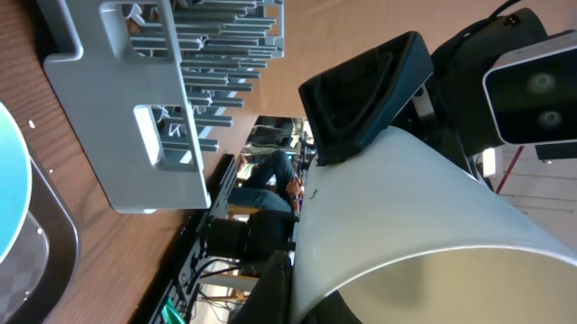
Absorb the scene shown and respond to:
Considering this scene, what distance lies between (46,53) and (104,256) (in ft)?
0.614

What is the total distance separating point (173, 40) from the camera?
190 millimetres

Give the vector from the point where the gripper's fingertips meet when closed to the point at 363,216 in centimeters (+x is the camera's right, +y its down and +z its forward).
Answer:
(1.6, -2.2, -3.3)

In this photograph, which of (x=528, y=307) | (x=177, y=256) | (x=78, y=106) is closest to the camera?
(x=528, y=307)

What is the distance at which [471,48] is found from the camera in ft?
0.623

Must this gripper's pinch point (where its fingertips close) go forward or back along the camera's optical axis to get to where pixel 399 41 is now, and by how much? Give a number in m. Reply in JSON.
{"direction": "forward", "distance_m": 0.031}

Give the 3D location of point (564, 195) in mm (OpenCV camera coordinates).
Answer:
(2931, 353, 3101)

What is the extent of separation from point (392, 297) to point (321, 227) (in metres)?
0.061

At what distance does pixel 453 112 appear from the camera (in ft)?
0.555

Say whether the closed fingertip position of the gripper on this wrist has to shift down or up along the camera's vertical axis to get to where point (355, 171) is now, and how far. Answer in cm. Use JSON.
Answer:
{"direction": "up", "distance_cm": 3.1}

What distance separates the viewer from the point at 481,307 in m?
0.088

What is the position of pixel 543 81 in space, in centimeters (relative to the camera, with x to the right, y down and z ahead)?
(11.3, -3.6, 12.9)

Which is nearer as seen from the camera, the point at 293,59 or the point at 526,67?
the point at 526,67

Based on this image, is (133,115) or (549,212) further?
(549,212)

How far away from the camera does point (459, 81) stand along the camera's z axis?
0.567ft

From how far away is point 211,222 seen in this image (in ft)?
1.551

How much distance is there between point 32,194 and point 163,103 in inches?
4.30

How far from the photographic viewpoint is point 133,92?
0.213m

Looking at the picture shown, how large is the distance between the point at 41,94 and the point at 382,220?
0.833 feet

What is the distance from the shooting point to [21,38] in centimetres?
19.0

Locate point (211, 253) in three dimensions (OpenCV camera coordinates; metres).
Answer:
(-0.126, 0.144, 0.465)

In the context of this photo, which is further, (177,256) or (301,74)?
(301,74)

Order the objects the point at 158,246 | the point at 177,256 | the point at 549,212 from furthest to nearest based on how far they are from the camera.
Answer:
the point at 549,212 > the point at 177,256 > the point at 158,246

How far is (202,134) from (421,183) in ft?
1.238

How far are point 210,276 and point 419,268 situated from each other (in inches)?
17.56

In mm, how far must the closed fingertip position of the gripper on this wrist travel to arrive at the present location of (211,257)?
429

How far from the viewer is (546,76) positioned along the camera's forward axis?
0.128 metres
